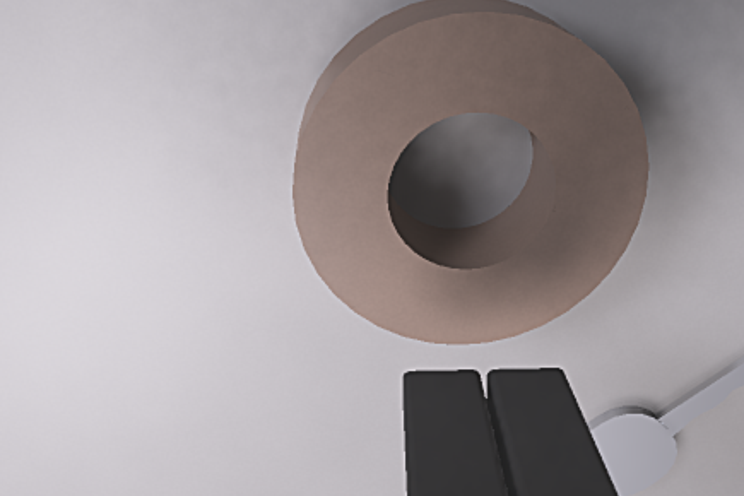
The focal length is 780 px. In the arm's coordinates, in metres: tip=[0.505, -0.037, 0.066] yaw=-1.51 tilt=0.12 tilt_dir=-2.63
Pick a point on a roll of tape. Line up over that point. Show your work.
Roll of tape: at (505, 250)
Spot straight below the gripper: (465, 328)
Error right in the picture ~ 0.008 m
Error up in the picture ~ 0.017 m
Picture right, in the arm's axes = (cos(yaw), sin(yaw)) = (cos(-1.51), sin(-1.51)) = (0.061, -0.998)
Picture up, in the arm's axes = (-sin(yaw), cos(yaw)) = (0.998, 0.061)
Move = error right * picture right + error up * picture up = 0.008 * (0.061, -0.998) + 0.017 * (0.998, 0.061) = (0.017, -0.007) m
Goal = tip + move = (0.505, -0.037) + (0.017, -0.007) = (0.522, -0.044) m
Length of the move = sqrt(0.017**2 + (-0.007)**2) = 0.018 m
Lined up before the move (within 0.02 m)? 0.018 < 0.02, so yes
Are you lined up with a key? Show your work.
Key: at (650, 435)
Spot straight below the gripper: (465, 328)
Error right in the picture ~ 0.049 m
Error up in the picture ~ -0.044 m
Picture right, in the arm's axes = (cos(yaw), sin(yaw)) = (cos(-1.51), sin(-1.51)) = (0.061, -0.998)
Picture up, in the arm's axes = (-sin(yaw), cos(yaw)) = (0.998, 0.061)
Move = error right * picture right + error up * picture up = 0.049 * (0.061, -0.998) + (-0.044) * (0.998, 0.061) = (-0.041, -0.052) m
Goal = tip + move = (0.505, -0.037) + (-0.041, -0.052) = (0.464, -0.089) m
Length of the move = sqrt((-0.041)**2 + (-0.052)**2) = 0.066 m
Lined up (within 0.02 m)? 0.066 >= 0.02, so no
